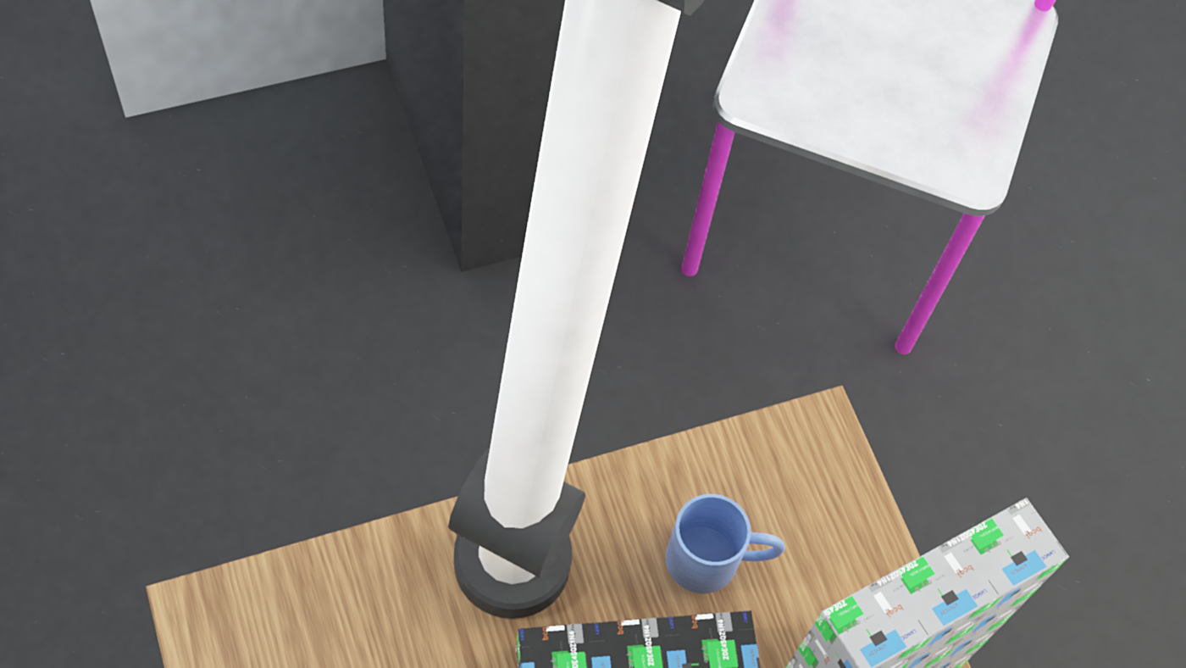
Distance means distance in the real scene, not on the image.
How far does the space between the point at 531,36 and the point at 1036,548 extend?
1.195m

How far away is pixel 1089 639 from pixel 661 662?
129.1 cm

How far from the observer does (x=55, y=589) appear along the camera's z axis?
7.828 feet

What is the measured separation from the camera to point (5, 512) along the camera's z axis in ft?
7.990

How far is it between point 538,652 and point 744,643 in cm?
18.2

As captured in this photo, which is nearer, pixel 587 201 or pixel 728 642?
pixel 587 201

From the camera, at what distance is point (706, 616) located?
1.431m

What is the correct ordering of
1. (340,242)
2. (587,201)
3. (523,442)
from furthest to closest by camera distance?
(340,242)
(523,442)
(587,201)

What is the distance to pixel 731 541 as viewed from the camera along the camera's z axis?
4.963 ft

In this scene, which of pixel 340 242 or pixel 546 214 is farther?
pixel 340 242

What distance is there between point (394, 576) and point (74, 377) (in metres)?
1.251

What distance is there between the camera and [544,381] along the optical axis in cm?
115.6

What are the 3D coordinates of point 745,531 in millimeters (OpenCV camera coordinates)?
(138, 179, 1459)

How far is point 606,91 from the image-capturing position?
0.908 m

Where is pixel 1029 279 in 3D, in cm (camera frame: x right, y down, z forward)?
(75.1, -9.4, 277.3)

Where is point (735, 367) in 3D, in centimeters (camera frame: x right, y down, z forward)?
(23.4, 5.5, 264.9)

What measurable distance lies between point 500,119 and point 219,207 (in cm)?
63.0

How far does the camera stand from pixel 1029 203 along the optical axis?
2.847 m

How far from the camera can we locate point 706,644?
141.9 centimetres

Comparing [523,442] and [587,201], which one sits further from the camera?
[523,442]

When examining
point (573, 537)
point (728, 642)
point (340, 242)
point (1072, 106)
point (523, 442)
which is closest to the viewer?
point (523, 442)

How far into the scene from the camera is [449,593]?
147.9cm

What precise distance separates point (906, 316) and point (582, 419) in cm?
58.5
